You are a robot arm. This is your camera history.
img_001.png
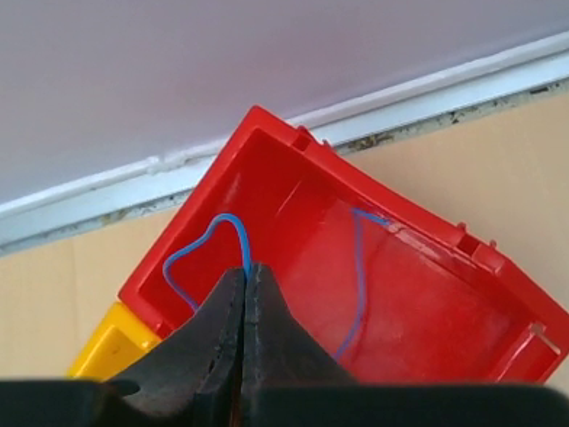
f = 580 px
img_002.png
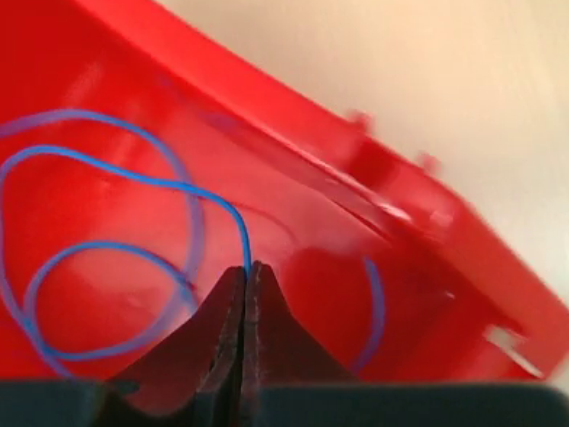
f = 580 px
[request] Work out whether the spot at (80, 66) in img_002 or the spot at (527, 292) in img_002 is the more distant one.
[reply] The spot at (80, 66) in img_002.
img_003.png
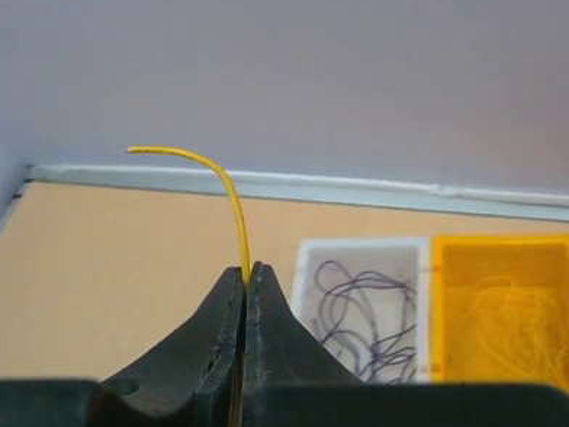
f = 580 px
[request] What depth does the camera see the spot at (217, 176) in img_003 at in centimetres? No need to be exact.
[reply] 74 cm.
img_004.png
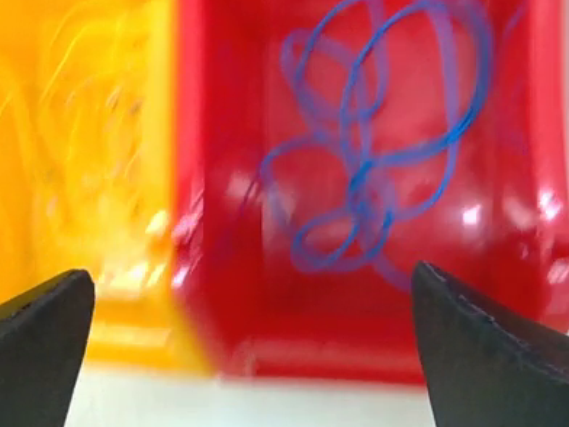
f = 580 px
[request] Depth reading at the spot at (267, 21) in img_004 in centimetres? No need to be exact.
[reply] 25 cm.
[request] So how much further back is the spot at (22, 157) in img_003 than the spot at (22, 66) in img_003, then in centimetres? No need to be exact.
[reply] 20 cm.
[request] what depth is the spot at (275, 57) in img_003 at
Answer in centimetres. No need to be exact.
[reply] 55 cm.
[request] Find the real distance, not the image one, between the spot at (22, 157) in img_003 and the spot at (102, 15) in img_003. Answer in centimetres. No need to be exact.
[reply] 39 cm.
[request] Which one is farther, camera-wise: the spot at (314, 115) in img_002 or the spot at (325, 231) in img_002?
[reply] The spot at (325, 231) in img_002.
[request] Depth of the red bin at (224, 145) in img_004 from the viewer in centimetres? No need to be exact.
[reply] 21 cm.
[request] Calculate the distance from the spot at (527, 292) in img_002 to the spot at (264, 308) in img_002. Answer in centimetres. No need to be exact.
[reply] 5 cm.
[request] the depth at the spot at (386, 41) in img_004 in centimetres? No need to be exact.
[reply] 24 cm.
